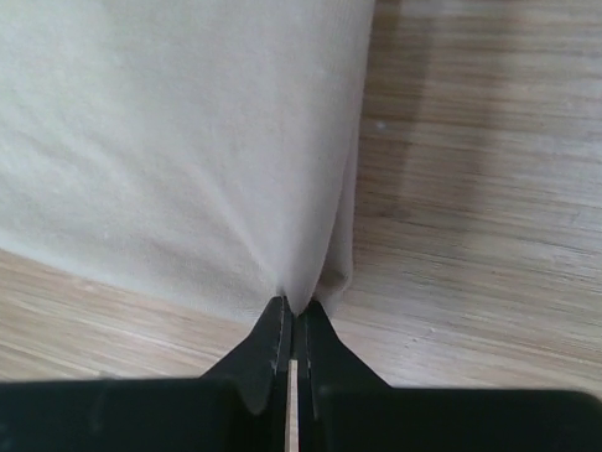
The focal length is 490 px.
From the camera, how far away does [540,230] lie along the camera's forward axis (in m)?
0.122

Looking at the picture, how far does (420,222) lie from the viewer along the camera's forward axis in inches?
5.24

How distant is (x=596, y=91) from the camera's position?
0.340 ft

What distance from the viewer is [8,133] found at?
169 mm

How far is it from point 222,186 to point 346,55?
54mm

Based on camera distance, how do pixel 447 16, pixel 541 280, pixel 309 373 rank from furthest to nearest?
pixel 541 280 → pixel 447 16 → pixel 309 373

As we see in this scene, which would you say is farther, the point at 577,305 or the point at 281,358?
the point at 577,305

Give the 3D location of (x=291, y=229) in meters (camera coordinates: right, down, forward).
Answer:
(-0.003, 0.001, 0.144)

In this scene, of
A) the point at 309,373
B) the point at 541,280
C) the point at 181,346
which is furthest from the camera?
the point at 181,346

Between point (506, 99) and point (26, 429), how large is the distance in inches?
4.37

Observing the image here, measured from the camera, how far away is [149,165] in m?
0.153

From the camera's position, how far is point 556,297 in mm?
129

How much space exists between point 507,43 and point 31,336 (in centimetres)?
24.4

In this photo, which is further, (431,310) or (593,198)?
(431,310)

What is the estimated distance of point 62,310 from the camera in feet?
0.718

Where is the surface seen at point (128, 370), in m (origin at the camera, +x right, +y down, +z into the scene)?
(-0.081, 0.068, 0.223)

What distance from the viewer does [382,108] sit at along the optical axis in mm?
122

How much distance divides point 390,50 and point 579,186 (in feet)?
0.180

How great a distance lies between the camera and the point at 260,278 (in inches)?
6.24

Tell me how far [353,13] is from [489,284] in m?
0.080

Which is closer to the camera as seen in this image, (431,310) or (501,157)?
(501,157)

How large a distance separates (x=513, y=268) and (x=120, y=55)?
4.87 inches

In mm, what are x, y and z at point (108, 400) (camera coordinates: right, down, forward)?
(-14, 12, 33)
